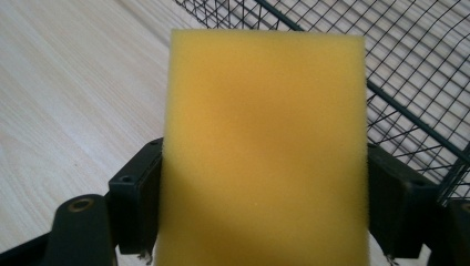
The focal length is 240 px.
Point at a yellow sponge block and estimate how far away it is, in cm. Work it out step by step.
Location: (263, 198)
Edge pixels: (163, 147), (365, 147)
Apparent size = 365 − 163 = 202 px
Physical size ≈ 6.4 cm
Distance from the camera = focal length × physical size ÷ apparent size = 240 × 6.4 ÷ 202 = 7.6 cm
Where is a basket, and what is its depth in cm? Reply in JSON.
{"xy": [415, 31], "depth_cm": 21.2}
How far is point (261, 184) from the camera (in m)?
0.073
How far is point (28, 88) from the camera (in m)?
0.204
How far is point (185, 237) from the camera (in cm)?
7.3
